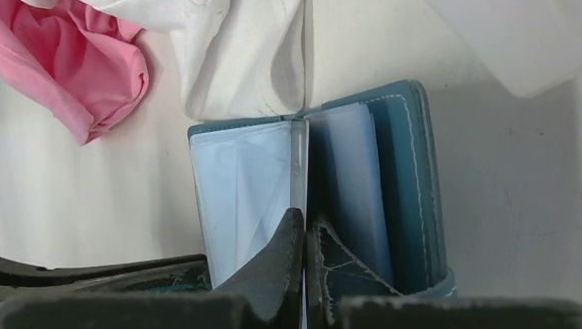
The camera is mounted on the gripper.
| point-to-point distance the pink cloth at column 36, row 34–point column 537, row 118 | 276 millimeters |
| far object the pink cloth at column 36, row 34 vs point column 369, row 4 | the pink cloth at column 36, row 34 |
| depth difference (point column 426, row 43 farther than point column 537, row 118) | 20 millimeters |
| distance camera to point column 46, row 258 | 423 millimeters |
